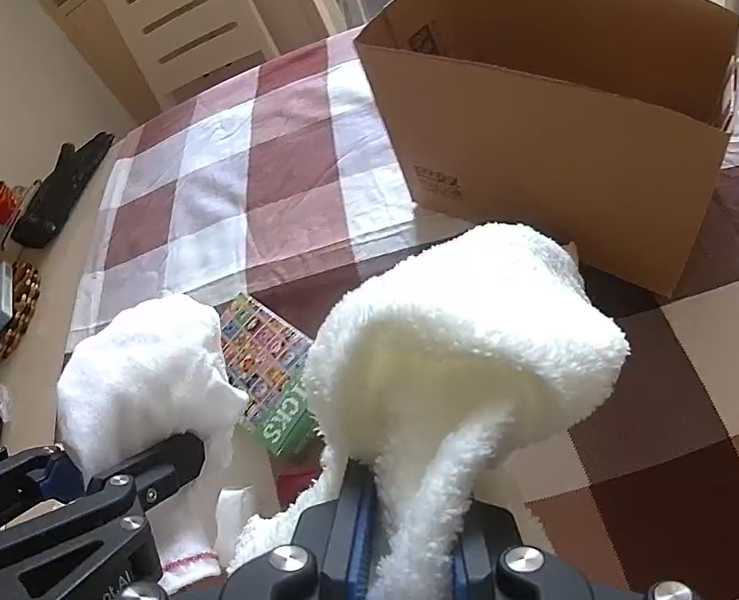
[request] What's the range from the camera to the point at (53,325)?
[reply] 52.8 cm
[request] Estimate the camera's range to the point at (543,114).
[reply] 23.9 cm
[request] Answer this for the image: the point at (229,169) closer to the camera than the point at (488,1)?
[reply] no
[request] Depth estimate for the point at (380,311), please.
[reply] 9.9 cm
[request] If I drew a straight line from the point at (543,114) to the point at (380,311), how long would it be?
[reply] 19.6 cm
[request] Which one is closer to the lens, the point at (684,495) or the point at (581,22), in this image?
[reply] the point at (684,495)
